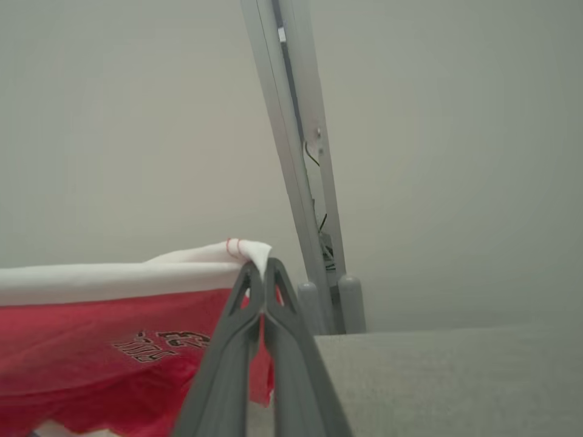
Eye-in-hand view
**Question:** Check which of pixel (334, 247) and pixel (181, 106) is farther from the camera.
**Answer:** pixel (334, 247)

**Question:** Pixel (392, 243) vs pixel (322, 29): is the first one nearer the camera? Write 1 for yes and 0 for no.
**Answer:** 0

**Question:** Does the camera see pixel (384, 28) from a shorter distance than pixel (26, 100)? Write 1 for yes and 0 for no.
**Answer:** 1

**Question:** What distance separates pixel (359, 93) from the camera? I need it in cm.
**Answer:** 42.5 centimetres

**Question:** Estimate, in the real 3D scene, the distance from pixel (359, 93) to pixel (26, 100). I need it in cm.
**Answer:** 55.3 centimetres

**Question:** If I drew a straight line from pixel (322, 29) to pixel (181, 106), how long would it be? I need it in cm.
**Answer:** 22.6 centimetres

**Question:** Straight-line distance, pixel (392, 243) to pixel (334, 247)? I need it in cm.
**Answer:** 9.3 centimetres

